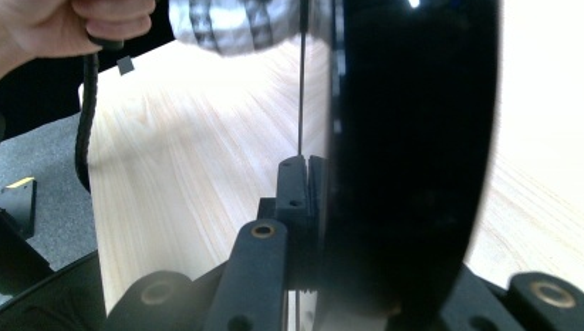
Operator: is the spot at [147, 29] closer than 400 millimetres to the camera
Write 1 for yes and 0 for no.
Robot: 1
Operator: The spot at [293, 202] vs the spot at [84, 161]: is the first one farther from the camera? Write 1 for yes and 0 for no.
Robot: 0
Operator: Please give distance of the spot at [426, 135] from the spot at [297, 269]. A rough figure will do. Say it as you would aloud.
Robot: fifty millimetres
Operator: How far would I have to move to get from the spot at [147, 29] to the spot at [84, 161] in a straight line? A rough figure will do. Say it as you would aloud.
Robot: one hundred seventy-six millimetres
